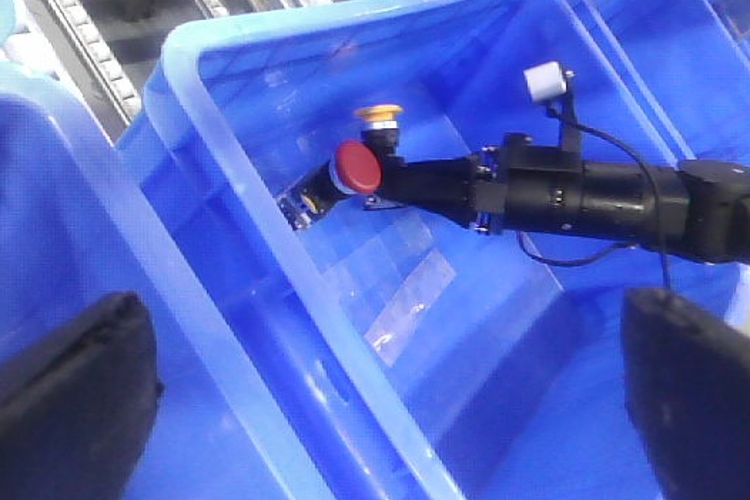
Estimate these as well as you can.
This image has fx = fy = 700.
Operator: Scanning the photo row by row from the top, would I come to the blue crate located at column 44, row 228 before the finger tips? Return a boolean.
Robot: True
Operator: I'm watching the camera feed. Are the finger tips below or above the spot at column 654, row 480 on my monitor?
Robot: Above
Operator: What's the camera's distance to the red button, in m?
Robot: 0.455
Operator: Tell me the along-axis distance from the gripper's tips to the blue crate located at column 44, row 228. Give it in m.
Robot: 0.139
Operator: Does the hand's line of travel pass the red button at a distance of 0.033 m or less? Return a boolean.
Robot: False
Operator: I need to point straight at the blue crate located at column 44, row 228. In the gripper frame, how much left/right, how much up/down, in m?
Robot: 0.122 to the left, 0.035 down
